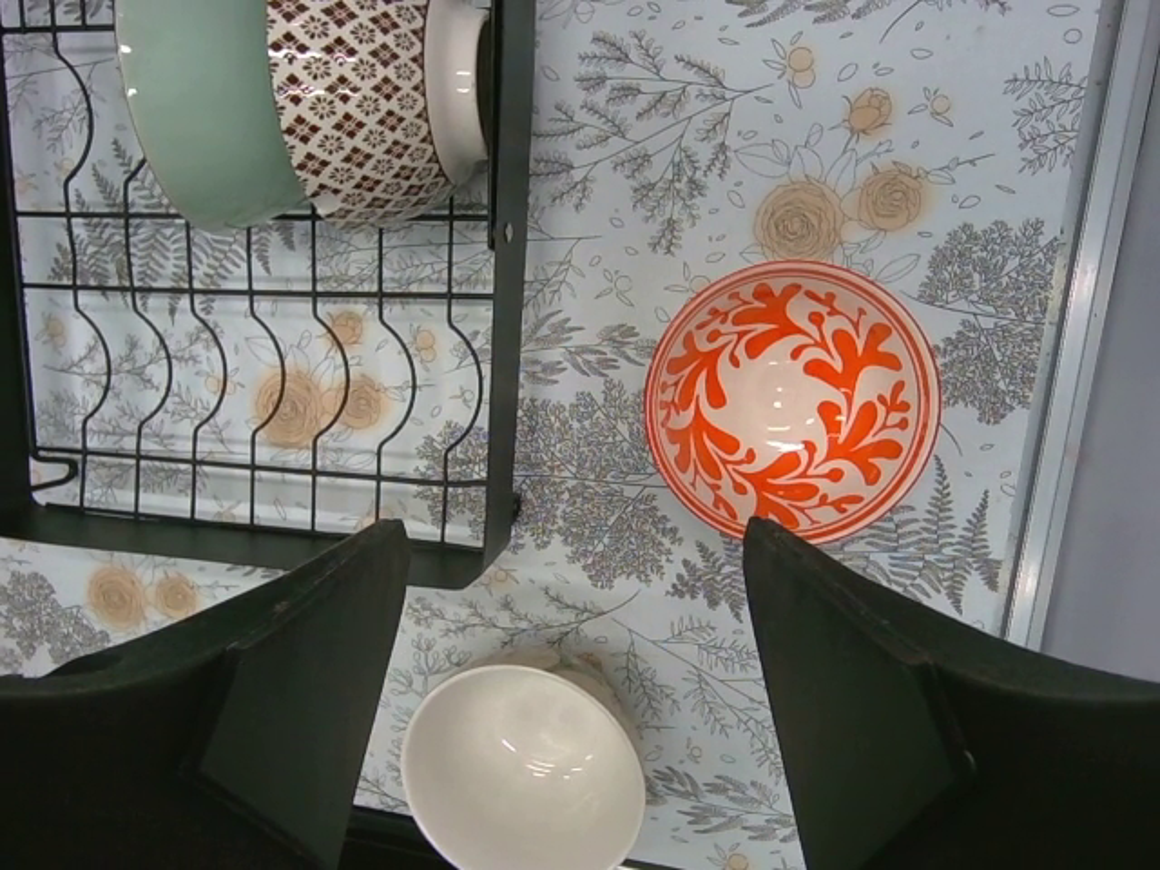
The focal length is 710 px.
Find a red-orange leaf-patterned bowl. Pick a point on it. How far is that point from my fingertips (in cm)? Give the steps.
Where the fingertips would meet: pixel (574, 534), depth: about 14.9 cm
Red-orange leaf-patterned bowl: pixel (791, 394), depth: about 32.5 cm
Ahead = object depth - fingertip depth = 32.5 - 14.9 = 17.6 cm
Right of the fingertips: about 9.7 cm
Down from the fingertips: about -4.1 cm
Total distance = sqrt(ahead^2 + right^2 + down^2) = sqrt(17.6^2 + 9.7^2 + (-4.1)^2) = 20.5 cm
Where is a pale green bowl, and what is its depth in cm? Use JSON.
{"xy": [194, 67], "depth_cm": 24.4}
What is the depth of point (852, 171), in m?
0.318
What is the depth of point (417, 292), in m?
0.340
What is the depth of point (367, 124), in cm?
24.8
